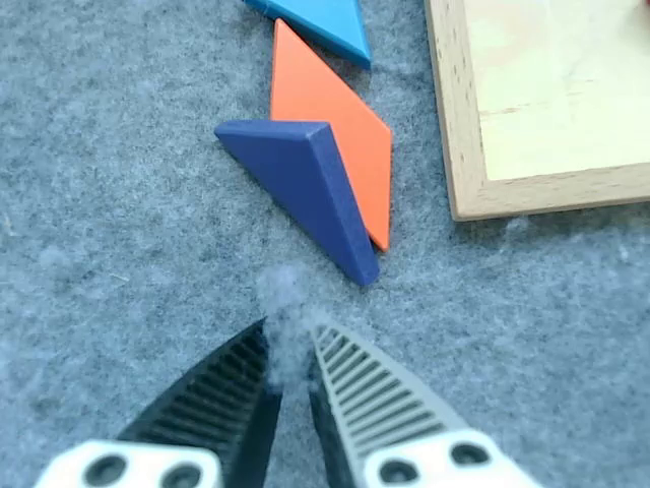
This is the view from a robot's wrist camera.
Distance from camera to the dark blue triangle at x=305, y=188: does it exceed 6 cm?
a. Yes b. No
a

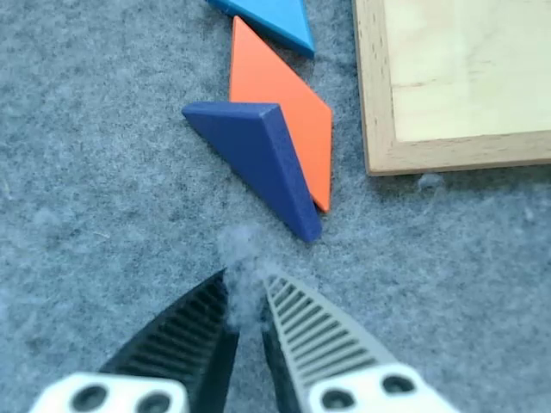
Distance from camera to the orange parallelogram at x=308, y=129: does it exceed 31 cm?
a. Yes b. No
b

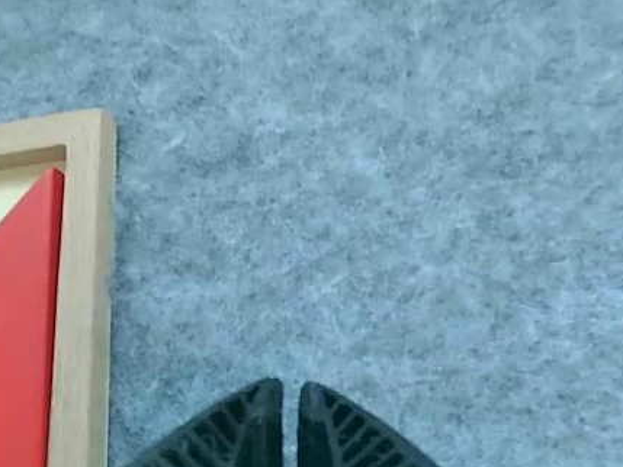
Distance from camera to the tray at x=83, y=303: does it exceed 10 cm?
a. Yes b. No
a

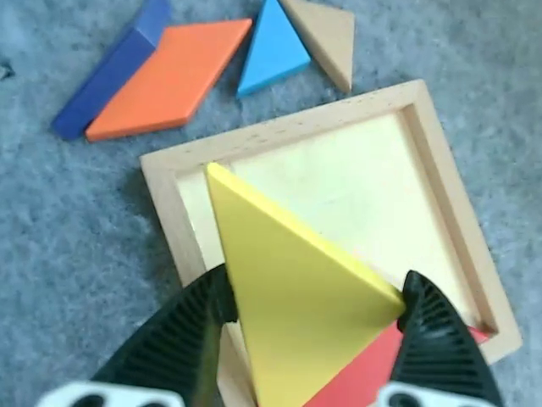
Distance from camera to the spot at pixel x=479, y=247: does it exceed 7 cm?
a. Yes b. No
a

